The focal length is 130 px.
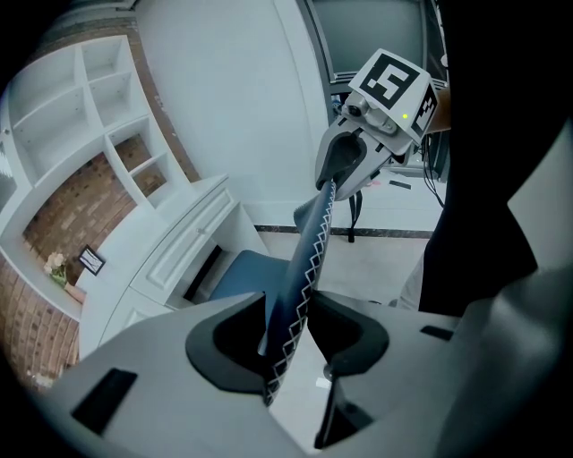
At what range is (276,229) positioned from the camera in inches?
51.03

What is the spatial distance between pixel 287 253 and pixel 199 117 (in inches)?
49.44

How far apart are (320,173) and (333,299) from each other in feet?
0.56

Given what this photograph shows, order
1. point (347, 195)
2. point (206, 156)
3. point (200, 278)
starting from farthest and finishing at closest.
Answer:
point (200, 278) → point (206, 156) → point (347, 195)

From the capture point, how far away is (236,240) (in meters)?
1.04

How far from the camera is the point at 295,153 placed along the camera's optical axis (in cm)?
75.3

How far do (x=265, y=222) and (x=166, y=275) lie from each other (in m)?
0.98

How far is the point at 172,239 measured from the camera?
0.39 meters

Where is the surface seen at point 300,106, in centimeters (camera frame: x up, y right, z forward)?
(62.0, 8.2, 55.1)

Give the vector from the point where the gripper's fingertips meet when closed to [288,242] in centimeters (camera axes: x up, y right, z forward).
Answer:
(-8.3, 3.0, 107.5)

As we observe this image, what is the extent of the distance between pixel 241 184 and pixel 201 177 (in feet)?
1.48

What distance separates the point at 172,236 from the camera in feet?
1.29

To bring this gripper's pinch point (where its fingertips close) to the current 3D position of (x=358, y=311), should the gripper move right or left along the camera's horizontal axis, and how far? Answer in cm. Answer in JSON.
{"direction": "right", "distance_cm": 3.6}

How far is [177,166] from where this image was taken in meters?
0.66

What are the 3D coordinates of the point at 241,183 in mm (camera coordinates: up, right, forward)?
(359, -353, 1047)

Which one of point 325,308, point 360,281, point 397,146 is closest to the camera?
point 325,308

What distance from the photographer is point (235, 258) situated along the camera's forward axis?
1232 mm

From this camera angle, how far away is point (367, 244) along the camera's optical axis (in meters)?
0.96

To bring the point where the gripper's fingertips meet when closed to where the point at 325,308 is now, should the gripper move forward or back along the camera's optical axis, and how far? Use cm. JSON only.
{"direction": "back", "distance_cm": 2.7}

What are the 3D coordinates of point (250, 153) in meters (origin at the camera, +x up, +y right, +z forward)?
(0.505, -0.232, 0.834)

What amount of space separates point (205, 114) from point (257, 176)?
590mm

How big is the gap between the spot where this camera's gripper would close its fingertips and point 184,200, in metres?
0.63

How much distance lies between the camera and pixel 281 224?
1.23 m

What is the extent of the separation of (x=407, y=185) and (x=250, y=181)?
1168 millimetres

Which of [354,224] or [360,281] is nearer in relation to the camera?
[360,281]

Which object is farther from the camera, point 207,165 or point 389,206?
point 207,165
